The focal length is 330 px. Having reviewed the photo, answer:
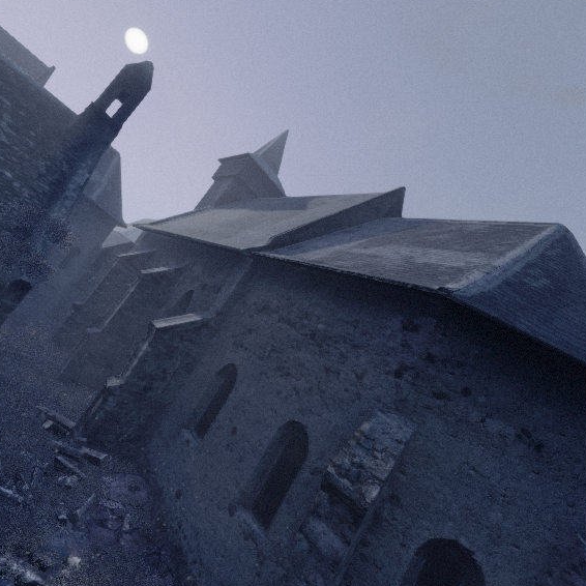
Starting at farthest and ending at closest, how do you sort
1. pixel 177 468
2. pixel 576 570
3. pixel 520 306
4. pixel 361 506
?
1. pixel 177 468
2. pixel 520 306
3. pixel 576 570
4. pixel 361 506

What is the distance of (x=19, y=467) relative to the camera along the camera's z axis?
6.88 m

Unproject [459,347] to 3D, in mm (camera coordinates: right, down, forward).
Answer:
(2826, 923, 5711)

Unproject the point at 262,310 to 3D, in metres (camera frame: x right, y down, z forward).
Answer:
(-0.85, 0.47, 9.15)

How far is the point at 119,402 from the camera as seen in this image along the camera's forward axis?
8.69m

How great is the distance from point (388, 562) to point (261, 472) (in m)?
2.71

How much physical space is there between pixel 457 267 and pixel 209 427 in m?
6.90

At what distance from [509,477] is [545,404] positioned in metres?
1.28

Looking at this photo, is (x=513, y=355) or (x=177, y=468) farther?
(x=177, y=468)

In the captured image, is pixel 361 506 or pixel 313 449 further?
pixel 313 449

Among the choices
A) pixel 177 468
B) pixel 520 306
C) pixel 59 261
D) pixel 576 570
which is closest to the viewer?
pixel 576 570

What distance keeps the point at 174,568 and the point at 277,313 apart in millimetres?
5725

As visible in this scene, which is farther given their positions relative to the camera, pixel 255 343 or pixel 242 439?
pixel 255 343

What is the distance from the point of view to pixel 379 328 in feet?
21.3

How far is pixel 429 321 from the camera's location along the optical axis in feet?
19.5

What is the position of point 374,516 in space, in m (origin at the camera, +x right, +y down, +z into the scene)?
(1.25, 3.45, 5.18)

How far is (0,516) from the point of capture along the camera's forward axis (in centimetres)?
552

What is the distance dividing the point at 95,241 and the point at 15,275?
697 inches

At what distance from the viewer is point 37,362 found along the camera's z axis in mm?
12567

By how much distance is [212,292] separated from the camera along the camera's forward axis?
10.7 metres

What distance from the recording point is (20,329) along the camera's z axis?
48.0 ft

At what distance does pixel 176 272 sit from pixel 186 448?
23.6 feet

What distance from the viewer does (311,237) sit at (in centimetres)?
1148
